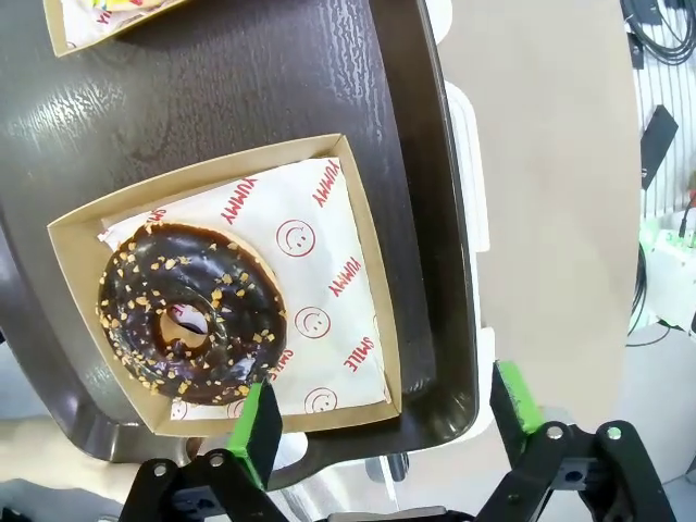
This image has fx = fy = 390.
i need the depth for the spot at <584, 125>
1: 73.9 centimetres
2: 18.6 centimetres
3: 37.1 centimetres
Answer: 3
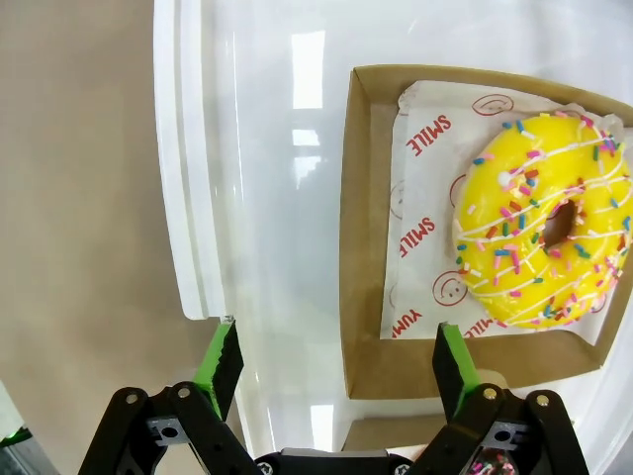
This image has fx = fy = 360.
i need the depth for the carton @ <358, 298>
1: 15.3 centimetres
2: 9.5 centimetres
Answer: 1
